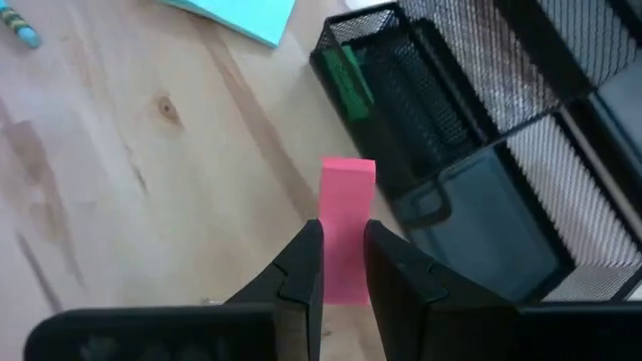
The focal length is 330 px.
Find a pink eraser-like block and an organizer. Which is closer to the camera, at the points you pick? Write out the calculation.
Pink eraser-like block: pixel (346, 191), depth ≈ 10.7 cm
Organizer: pixel (411, 66), depth ≈ 22.5 cm
Comparison: 10.7 < 22.5
Closer to the camera: pink eraser-like block
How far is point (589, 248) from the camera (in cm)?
23.3
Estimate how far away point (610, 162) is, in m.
0.26
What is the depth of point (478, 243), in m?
0.21
